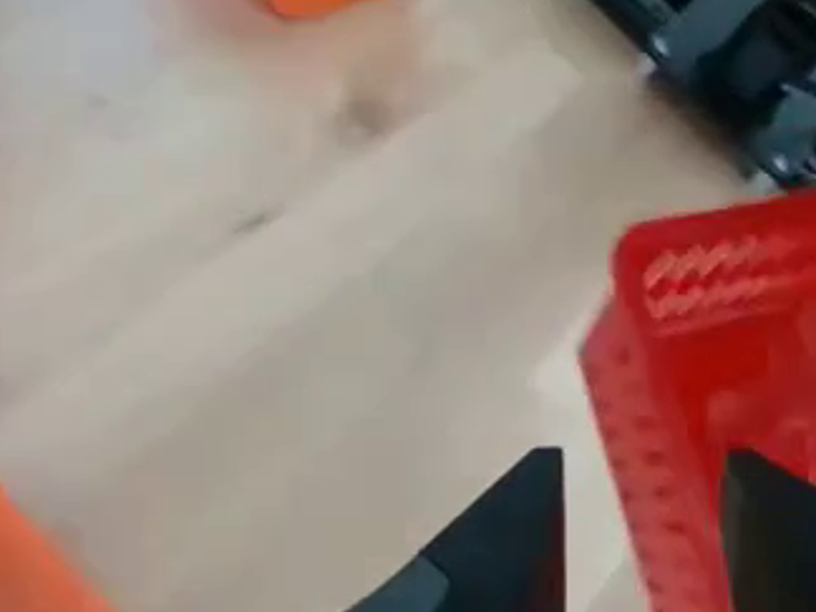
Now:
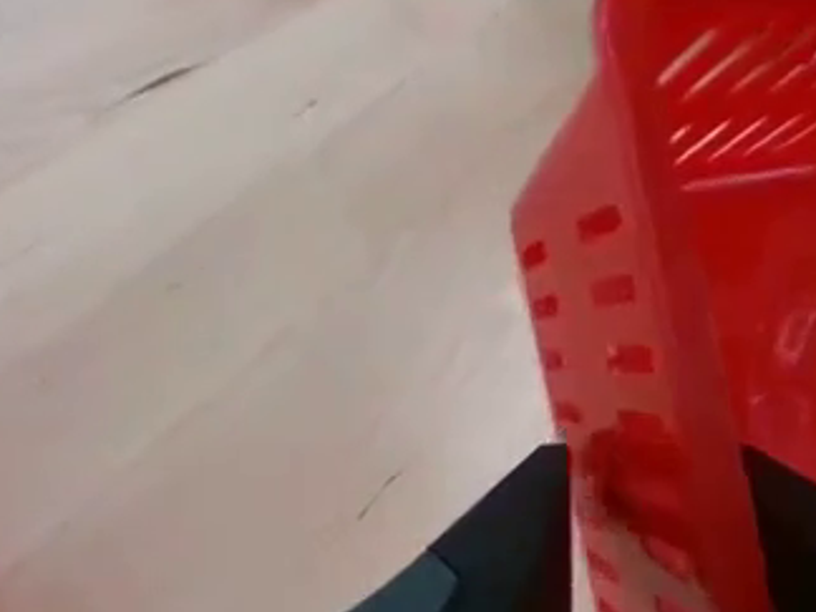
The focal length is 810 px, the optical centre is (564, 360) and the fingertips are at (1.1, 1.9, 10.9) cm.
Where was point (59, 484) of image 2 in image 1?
[195, 522]
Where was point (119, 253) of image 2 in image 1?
[228, 352]
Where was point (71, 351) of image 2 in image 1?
[197, 425]
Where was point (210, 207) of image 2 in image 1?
[295, 316]
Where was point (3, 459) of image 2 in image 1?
[152, 504]
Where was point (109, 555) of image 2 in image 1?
[236, 574]
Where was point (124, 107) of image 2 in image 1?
[227, 242]
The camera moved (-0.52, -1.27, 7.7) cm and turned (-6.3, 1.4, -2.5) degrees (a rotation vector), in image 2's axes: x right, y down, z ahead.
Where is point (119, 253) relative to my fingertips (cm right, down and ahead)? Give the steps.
Match in image 1: (228, 352)
Lens distortion: small
Corrected for the turn = (228, 352) rotated by (6.3, -1.4, 2.5) degrees = (204, 247)
Parallax in x = 204 − 119 = 85 px
Pixels from centre = 204 − 564 = -360 px
Depth = (focal length × move right − pixels from centre × move ahead) / parallax = (810 × (-0.52) − (-360) × 7.7) / 85 = (-421.2 − (-2772)) / 85 = 2350.8 / 85 = 27.7 cm
Right of the camera = (x − centre x) × depth / focal length = (119 − 564) × 27.7 / 810 = -15.2 cm
Down from the camera = (y − centre y) × depth / focal length = (253 − 360) × 27.7 / 810 = -3.7 cm
Offset = (right, down, depth) − fingertips = (-15.2, -3.7, 27.7) − (1.1, 1.9, 10.9) = (-16.3, -5.6, 16.8) cm
If I closed now, would that point be between the fingertips? no
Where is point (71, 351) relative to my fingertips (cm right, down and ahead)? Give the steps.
Match in image 1: (197, 425)
Lens distortion: small
Corrected for the turn = (197, 425) rotated by (6.3, -1.4, 2.5) degrees = (173, 319)
Parallax in x = 173 − 71 = 102 px
Pixels from centre = 173 − 564 = -391 px
Depth = (focal length × move right − pixels from centre × move ahead) / parallax = (810 × (-0.52) − (-391) × 7.7) / 102 = (-421.2 − (-3010.7)) / 102 = 2589.5 / 102 = 25.4 cm
Right of the camera = (x − centre x) × depth / focal length = (71 − 564) × 25.4 / 810 = -15.5 cm
Down from the camera = (y − centre y) × depth / focal length = (351 − 360) × 25.4 / 810 = -0.3 cm
Offset = (right, down, depth) − fingertips = (-15.5, -0.3, 25.4) − (1.1, 1.9, 10.9) = (-16.6, -2.2, 14.5) cm
If I closed now, would that point be between the fingertips? no
